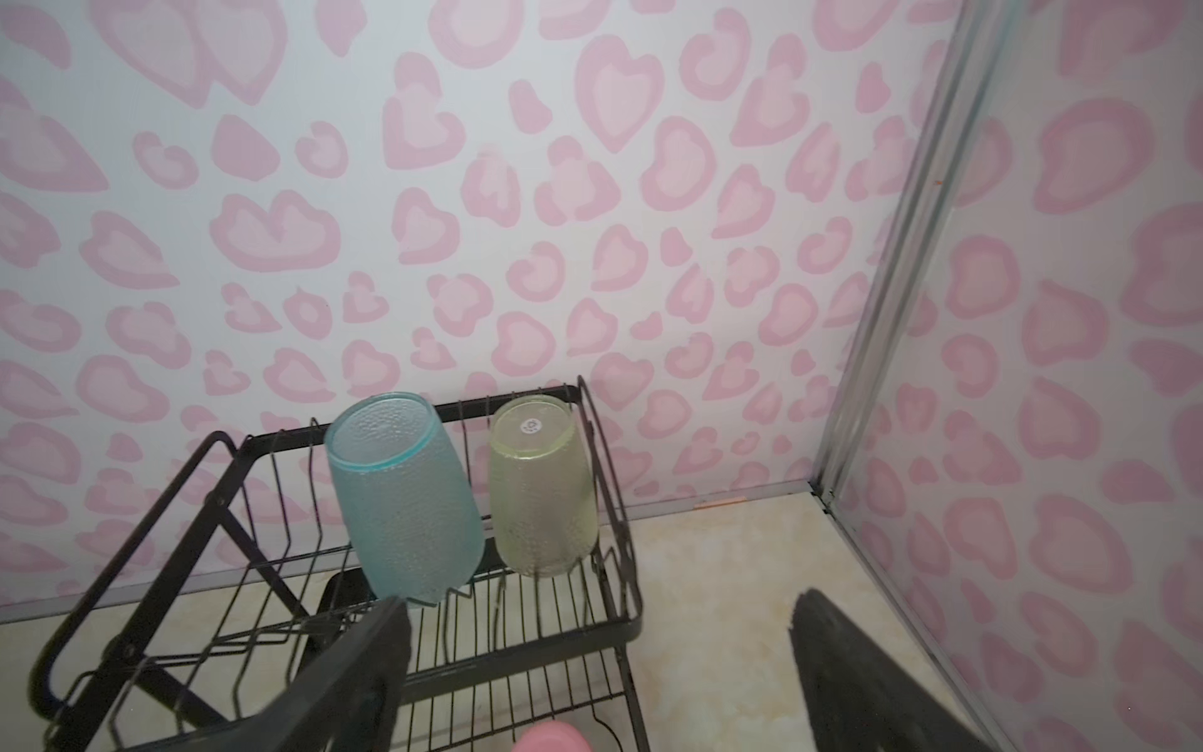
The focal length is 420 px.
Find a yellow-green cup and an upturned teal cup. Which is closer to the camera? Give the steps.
Yellow-green cup: at (541, 487), depth ~ 25.3 cm
Upturned teal cup: at (406, 502), depth ~ 22.9 cm
Compare the depths: 22.9 < 25.3
Closer to the camera: upturned teal cup
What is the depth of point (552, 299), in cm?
43.0
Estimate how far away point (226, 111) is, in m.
0.321
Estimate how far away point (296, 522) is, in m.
0.527
